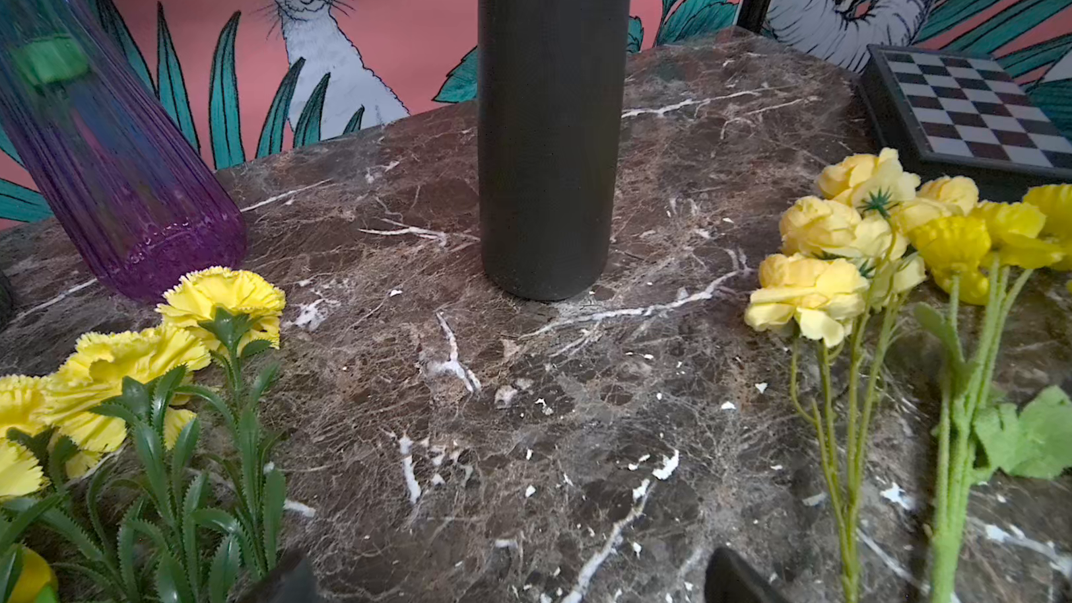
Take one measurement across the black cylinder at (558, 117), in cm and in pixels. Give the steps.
Actual size ≈ 8.1 cm
Opposite edges: (479, 117), (619, 118)
Size in the image = √((619 - 479)² + (118 - 117)²) = 140 px
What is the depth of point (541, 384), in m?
0.289
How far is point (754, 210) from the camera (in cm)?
39.9
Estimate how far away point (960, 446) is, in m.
0.241
